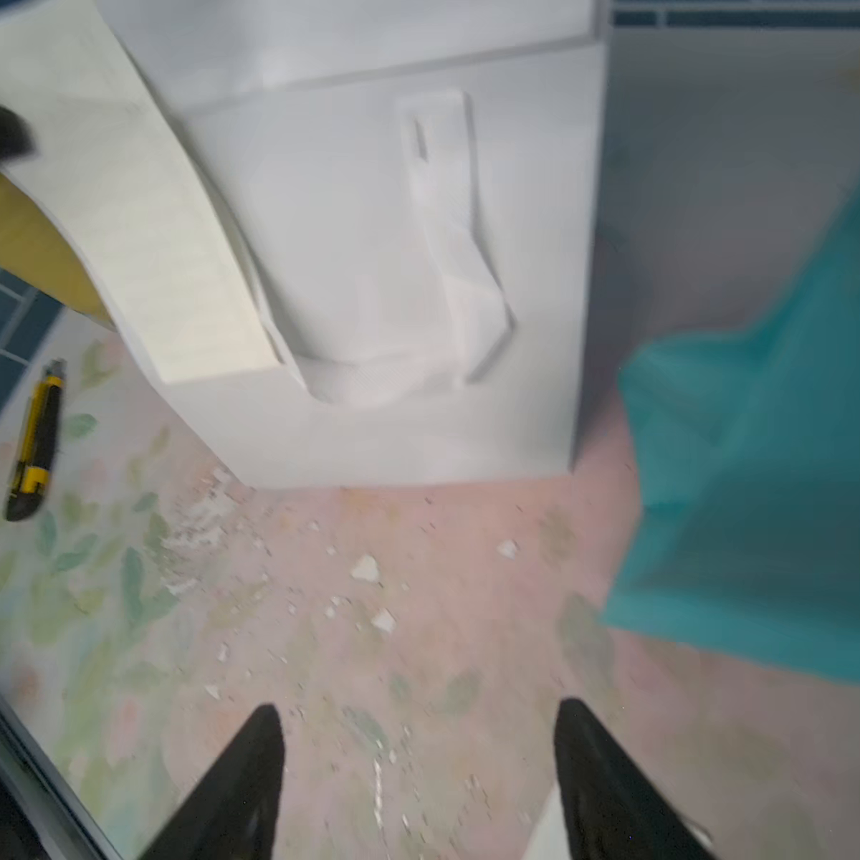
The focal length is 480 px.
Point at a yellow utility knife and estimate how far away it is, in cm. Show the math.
Position in the image: (44, 407)
Opposite edges: (22, 520), (56, 360)
Span in pixels = √((56 - 22)² + (520 - 360)²) = 164 px
Actual span ≈ 16.3 cm
Depth = focal length · actual span / span in pixels = 480 · 16.3 / 164 = 47.7 cm
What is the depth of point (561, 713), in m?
0.092
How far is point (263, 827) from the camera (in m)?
0.082
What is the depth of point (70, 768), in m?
0.376
